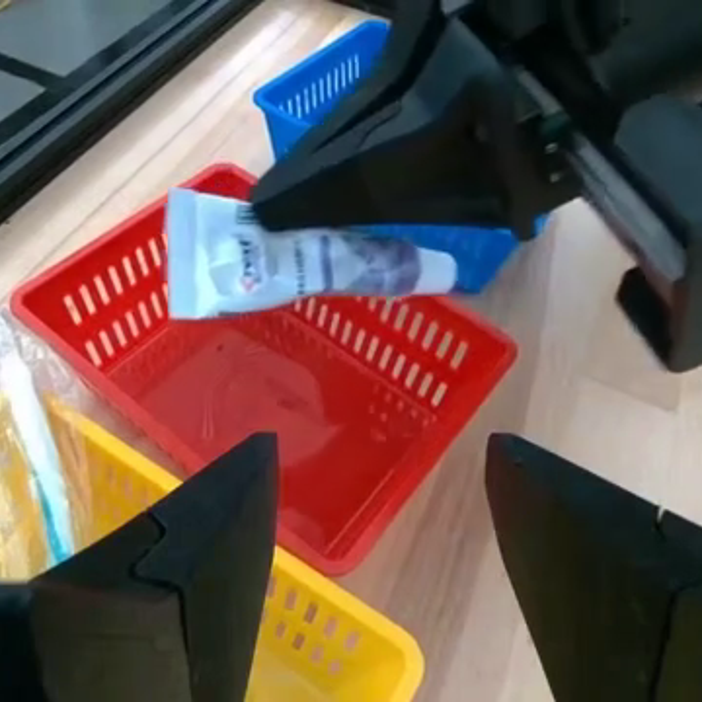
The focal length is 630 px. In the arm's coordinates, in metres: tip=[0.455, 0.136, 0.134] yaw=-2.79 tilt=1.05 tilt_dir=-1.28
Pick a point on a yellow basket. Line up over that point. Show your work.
Yellow basket: at (334, 654)
Where the gripper would land: (334, 629)
Offset right in the picture ≈ 0.002 m
Offset up in the picture ≈ -0.002 m
Picture right, in the arm's axes = (cos(yaw), sin(yaw)) = (cos(-2.79), sin(-2.79)) = (-0.939, -0.344)
Picture up, in the arm's axes = (-sin(yaw), cos(yaw)) = (0.344, -0.939)
Move = offset right * picture right + offset up * picture up = 0.002 * (-0.939, -0.344) + (-0.002) * (0.344, -0.939) = (-0.003, 0.001) m
Goal = tip + move = (0.455, 0.136) + (-0.003, 0.001) = (0.452, 0.137) m
Distance to move = sqrt((-0.003)^2 + 0.001^2) = 0.003 m
Lined up before moving (within 0.02 m)? 0.003 < 0.02, so yes
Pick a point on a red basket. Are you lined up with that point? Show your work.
Red basket: at (365, 377)
Where the gripper would land: (334, 629)
Offset right in the picture ≈ 0.018 m
Offset up in the picture ≈ 0.121 m
Picture right, in the arm's axes = (cos(yaw), sin(yaw)) = (cos(-2.79), sin(-2.79)) = (-0.939, -0.344)
Picture up, in the arm's axes = (-sin(yaw), cos(yaw)) = (0.344, -0.939)
Move = offset right * picture right + offset up * picture up = 0.018 * (-0.939, -0.344) + 0.121 * (0.344, -0.939) = (0.025, -0.120) m
Goal = tip + move = (0.455, 0.136) + (0.025, -0.120) = (0.480, 0.016) m
Distance to move = sqrt(0.025^2 + (-0.120)^2) = 0.123 m
Lined up (within 0.02 m)? 0.123 >= 0.02, so no
